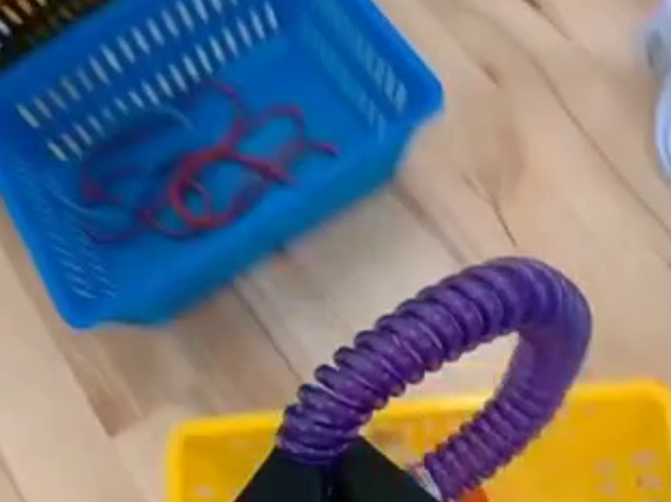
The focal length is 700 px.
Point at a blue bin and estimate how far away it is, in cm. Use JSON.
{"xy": [264, 22], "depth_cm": 30.6}
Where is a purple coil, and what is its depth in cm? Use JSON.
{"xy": [507, 297], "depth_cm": 9.8}
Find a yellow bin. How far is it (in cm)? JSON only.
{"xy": [599, 494], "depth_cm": 24.0}
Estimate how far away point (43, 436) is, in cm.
29.2
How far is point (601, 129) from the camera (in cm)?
28.1
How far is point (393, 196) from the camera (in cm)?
29.1
